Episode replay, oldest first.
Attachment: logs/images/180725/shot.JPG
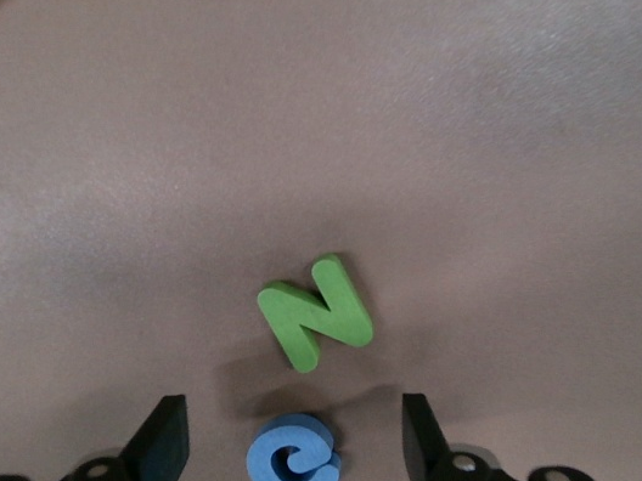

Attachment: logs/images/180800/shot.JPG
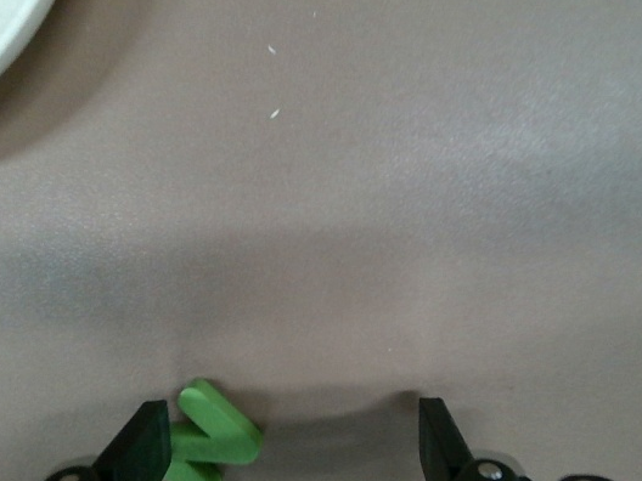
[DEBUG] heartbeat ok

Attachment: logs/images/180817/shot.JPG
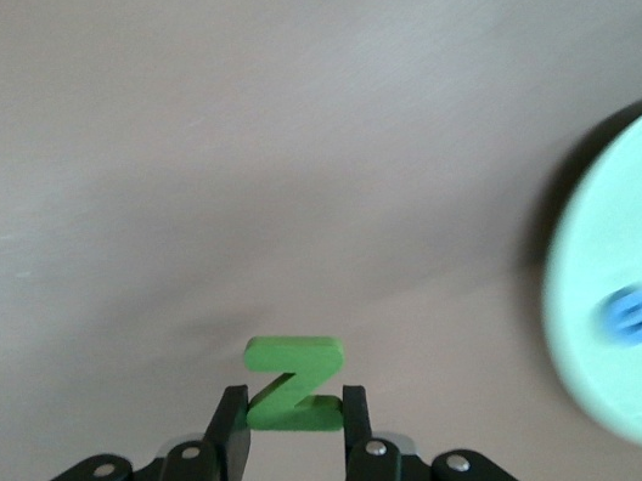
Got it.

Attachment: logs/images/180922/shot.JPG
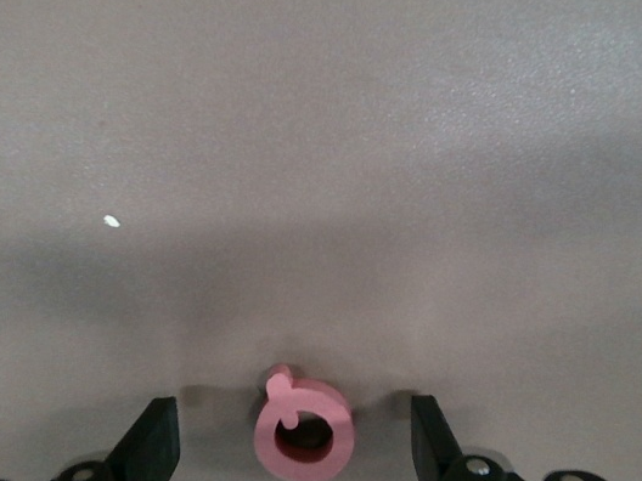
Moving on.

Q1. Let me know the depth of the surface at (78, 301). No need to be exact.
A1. 16 centimeters

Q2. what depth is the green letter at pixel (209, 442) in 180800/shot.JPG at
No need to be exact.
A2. 15 centimeters

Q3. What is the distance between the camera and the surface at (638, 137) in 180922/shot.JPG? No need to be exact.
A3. 14 centimeters

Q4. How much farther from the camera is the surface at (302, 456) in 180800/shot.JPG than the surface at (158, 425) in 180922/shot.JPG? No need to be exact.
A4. 2 centimeters

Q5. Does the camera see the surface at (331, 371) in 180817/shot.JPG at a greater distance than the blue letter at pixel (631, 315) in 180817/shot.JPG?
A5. No

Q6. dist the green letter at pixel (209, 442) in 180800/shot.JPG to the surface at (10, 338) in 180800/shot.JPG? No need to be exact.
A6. 8 centimeters

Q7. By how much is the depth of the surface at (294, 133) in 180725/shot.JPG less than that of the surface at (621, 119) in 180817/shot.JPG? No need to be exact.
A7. 9 centimeters

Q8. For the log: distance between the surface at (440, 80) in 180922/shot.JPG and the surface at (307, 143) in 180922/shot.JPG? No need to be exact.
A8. 4 centimeters

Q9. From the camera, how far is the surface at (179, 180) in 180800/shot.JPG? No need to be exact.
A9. 16 centimeters

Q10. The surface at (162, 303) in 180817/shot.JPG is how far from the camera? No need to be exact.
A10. 25 centimeters

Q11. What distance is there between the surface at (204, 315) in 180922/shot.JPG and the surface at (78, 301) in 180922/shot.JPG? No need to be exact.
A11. 4 centimeters

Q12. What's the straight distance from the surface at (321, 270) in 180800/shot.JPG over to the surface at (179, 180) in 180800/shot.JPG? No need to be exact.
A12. 6 centimeters

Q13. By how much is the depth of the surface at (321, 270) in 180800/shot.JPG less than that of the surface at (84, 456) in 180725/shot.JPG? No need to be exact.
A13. 2 centimeters

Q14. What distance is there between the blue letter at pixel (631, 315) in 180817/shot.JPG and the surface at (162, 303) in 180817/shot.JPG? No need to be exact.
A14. 25 centimeters

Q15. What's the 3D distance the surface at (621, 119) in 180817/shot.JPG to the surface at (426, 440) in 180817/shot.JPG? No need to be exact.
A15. 20 centimeters

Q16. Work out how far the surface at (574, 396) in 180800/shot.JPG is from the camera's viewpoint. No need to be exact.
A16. 15 centimeters

